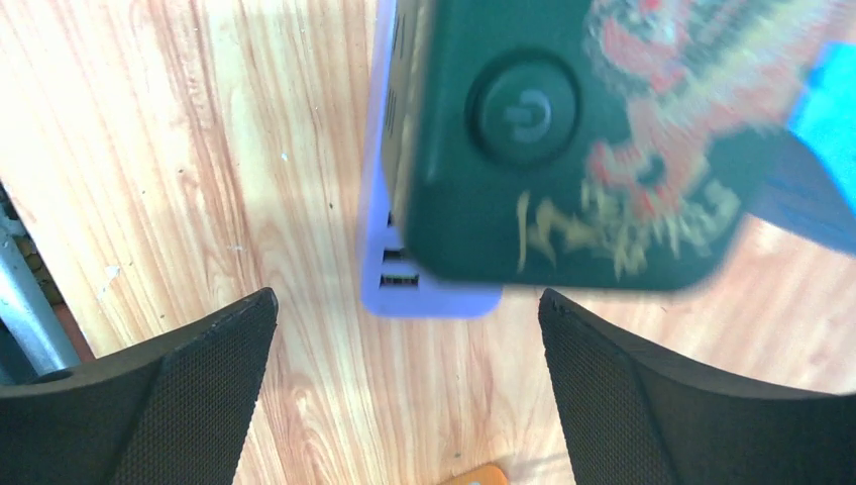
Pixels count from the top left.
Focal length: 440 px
Q1. Report fingertip-to-purple power strip @ (402, 293) range.
A1. Roughly 0.8 cm.

